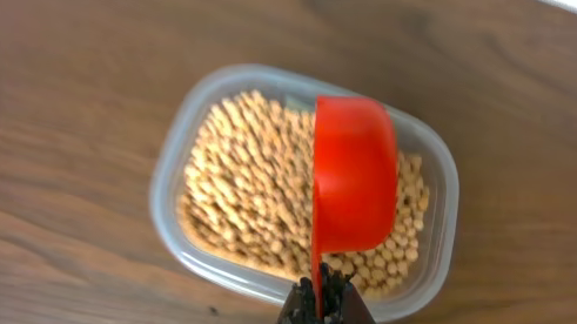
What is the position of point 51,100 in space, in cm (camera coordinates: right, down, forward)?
(-16.2, -4.2, 27.1)

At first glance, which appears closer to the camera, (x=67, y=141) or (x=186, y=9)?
(x=67, y=141)

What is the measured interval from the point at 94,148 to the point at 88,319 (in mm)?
110

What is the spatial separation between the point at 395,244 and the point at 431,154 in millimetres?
58

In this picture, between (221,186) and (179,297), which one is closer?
(221,186)

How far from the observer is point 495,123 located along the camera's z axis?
1.053ft

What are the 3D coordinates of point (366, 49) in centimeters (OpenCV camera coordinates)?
(6.6, -9.5, 32.5)

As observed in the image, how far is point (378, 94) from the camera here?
1.025 ft

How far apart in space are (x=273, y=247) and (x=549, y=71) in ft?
1.052

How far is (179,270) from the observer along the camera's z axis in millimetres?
248

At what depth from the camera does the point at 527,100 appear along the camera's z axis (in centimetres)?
33.4

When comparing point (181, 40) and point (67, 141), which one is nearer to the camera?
point (67, 141)

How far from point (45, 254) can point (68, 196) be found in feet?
0.123

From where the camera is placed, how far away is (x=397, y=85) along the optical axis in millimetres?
318

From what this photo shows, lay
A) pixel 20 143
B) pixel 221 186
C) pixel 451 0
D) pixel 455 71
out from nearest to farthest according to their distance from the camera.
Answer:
pixel 221 186 → pixel 20 143 → pixel 455 71 → pixel 451 0

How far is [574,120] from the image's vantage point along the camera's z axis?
13.22 inches

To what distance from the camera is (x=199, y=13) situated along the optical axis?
0.311m

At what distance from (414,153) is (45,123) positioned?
0.244 metres

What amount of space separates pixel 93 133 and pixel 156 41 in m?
0.084

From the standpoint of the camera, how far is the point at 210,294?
0.807 ft

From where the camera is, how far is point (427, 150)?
224 mm

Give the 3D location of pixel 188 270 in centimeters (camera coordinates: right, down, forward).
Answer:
(-6.4, 7.1, 24.8)

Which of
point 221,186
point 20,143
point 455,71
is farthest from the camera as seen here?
point 455,71
